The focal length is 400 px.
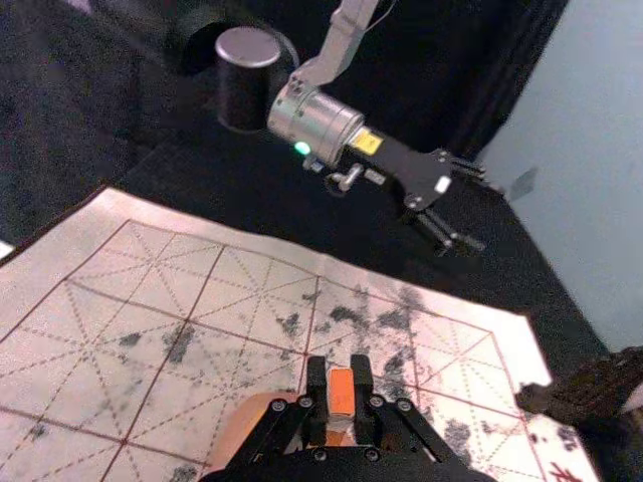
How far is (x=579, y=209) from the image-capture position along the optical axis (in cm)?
57.7

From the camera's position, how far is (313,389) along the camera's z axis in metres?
0.150

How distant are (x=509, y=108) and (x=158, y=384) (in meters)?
0.848

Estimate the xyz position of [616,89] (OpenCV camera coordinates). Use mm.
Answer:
(430, -219, 567)

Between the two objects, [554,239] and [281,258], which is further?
[554,239]

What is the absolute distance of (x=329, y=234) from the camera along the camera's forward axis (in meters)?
0.470

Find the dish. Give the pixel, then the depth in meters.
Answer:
(246, 419), 0.253 meters

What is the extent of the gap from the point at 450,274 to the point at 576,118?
381 mm

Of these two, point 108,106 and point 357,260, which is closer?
point 357,260

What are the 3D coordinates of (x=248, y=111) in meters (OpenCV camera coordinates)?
(-0.067, -0.122, 0.374)

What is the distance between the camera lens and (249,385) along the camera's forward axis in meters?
0.285

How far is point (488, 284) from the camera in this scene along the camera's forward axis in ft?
1.624

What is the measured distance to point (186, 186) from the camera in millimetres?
465

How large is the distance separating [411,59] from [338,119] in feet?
1.812

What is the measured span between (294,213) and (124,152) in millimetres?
549

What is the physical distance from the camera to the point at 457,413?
32.2 centimetres

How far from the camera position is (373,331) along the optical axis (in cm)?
36.8

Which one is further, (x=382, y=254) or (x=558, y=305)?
(x=558, y=305)
